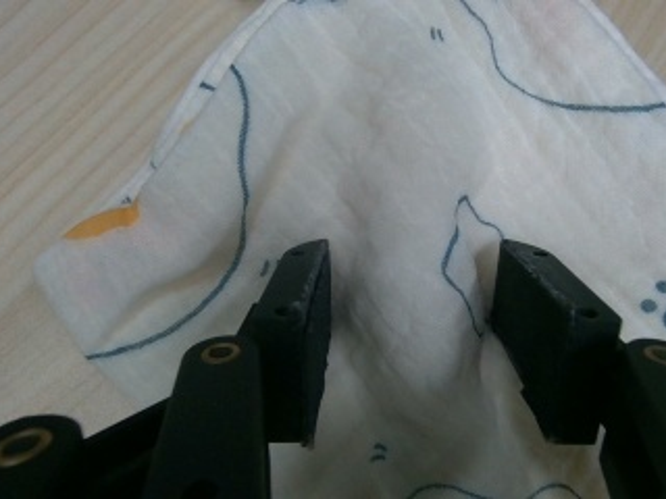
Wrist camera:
Input: I'm trying to figure out if the cloth at (402, 136) or pixel (302, 433) is closer to the camera. Which?
Output: pixel (302, 433)
Input: What's the straight distance from pixel (492, 358) over to pixel (471, 86)? No need to be exact.
Output: around 0.06 meters
Input: does pixel (336, 339) exceed 0.05 meters in distance from the camera
Output: yep
